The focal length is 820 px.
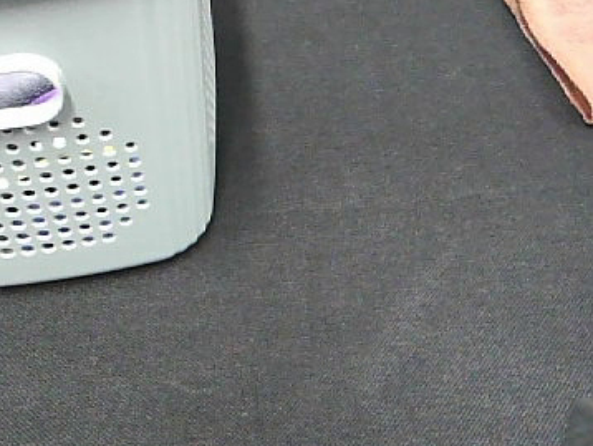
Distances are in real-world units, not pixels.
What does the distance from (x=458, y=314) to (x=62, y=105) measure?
218 millimetres

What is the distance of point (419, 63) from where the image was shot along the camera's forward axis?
0.55m

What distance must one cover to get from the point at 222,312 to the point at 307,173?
11.0cm

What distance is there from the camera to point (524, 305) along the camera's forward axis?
42.2cm

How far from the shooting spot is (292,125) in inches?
20.14

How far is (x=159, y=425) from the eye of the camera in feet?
1.24

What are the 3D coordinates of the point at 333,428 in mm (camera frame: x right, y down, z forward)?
(17, 95, 376)

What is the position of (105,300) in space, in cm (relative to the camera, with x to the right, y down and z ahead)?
(-9.9, 4.1, 42.2)

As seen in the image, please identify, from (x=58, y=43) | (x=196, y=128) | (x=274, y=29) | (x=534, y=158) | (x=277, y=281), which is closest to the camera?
(x=58, y=43)

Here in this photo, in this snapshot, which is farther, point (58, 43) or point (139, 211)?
point (139, 211)

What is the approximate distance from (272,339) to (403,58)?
0.24 m

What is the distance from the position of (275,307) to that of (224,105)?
0.531ft

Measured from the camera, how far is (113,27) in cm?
31.1

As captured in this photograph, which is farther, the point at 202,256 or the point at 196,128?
the point at 202,256

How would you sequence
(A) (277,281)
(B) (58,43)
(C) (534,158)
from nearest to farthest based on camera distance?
(B) (58,43) < (A) (277,281) < (C) (534,158)

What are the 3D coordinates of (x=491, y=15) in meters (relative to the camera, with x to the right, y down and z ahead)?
(0.138, -0.146, 0.589)

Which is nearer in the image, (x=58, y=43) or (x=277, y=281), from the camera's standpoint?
(x=58, y=43)

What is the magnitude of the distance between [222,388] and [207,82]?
0.506 ft

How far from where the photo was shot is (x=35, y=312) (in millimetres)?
418

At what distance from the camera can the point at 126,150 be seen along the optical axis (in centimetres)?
36.3

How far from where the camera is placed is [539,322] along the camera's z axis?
41.5 cm

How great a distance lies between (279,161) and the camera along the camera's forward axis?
490 mm

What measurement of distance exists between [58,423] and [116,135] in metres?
0.14
